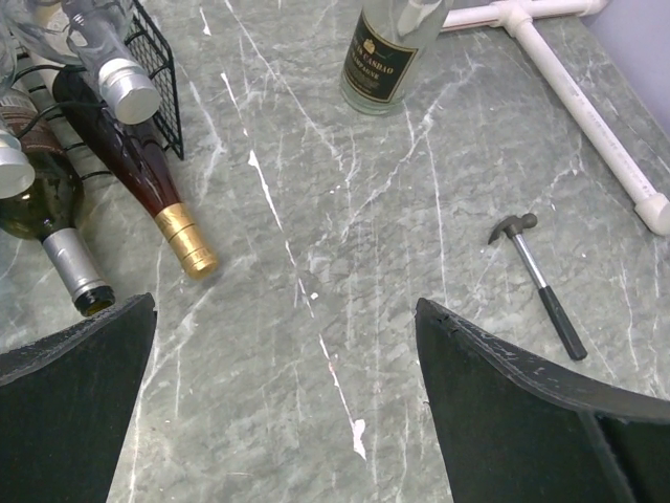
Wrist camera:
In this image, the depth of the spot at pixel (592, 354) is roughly 49.7cm.
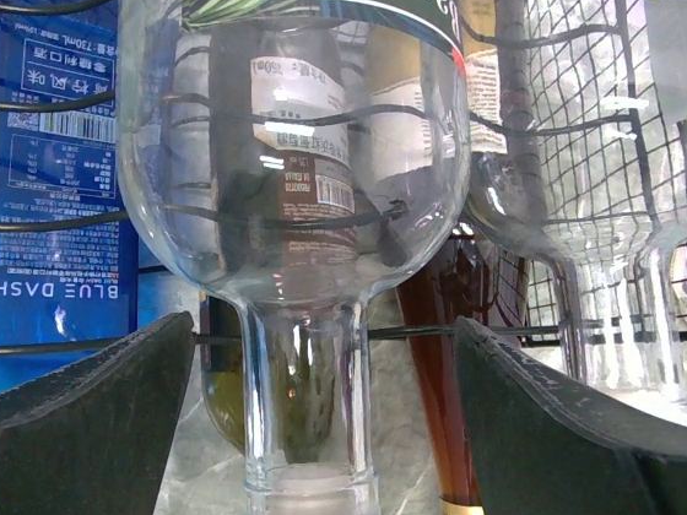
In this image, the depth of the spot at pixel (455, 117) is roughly 12.7cm.
